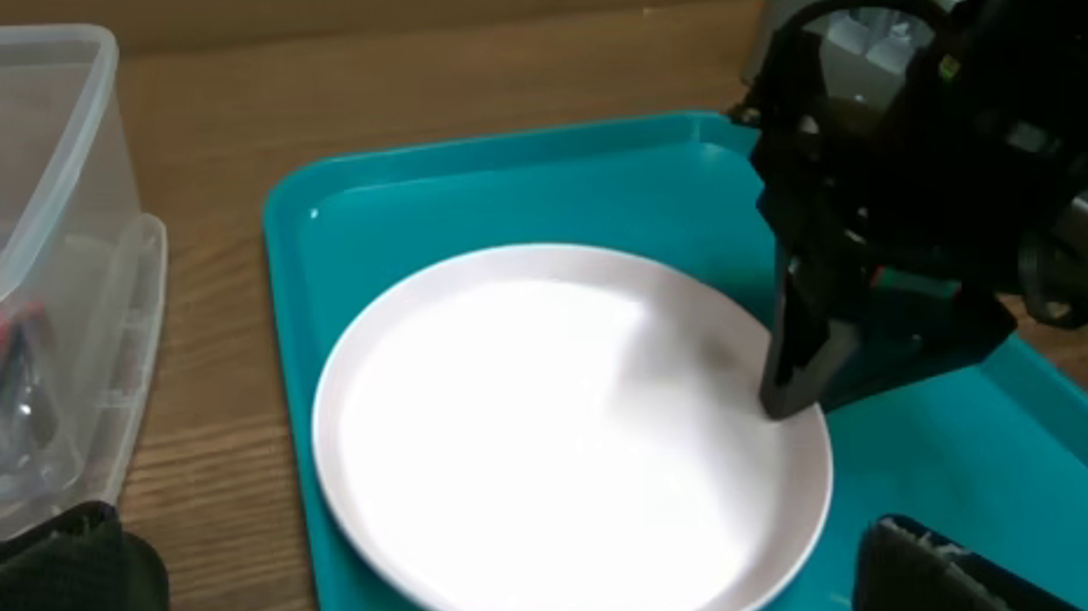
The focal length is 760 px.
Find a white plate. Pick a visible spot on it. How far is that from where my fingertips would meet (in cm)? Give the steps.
Where the fingertips would meet: pixel (488, 545), depth ≈ 9.5 cm
White plate: pixel (574, 492), depth ≈ 26.9 cm
Forward = object depth − fingertip depth = 26.9 − 9.5 = 17.4 cm
Right of the fingertips ≈ 2.9 cm
Down from the fingertips ≈ 4.3 cm
Total distance = √(forward² + right² + down²) = √(17.4² + 2.9² + 4.3²) = 18.2 cm
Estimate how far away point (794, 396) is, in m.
0.277
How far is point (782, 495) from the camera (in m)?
0.267
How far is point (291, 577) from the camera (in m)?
0.247
